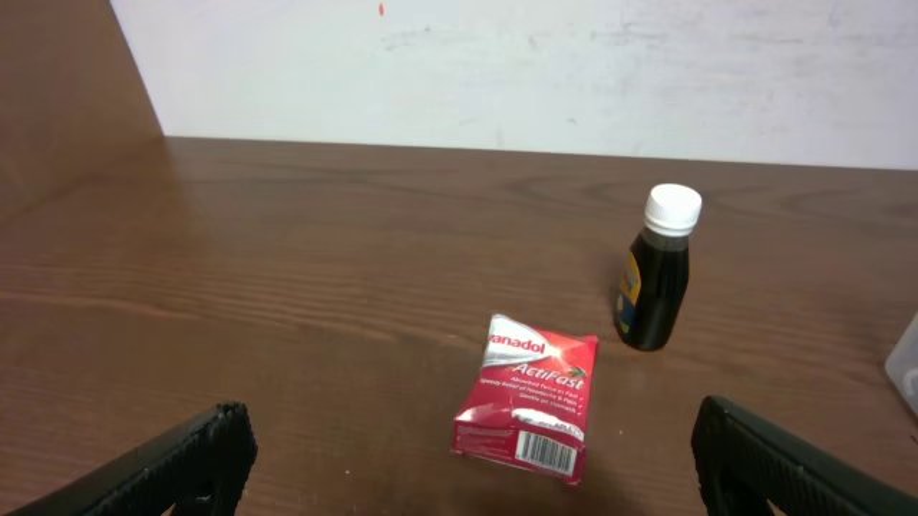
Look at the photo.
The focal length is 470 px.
pointing line of jaws within 4 cm of the red packet near x=527, y=397
True or false?
false

What is the projected distance from the fingertips to the red packet near x=527, y=397 along the approach direction? (in centimetres) Roughly is fine.
12

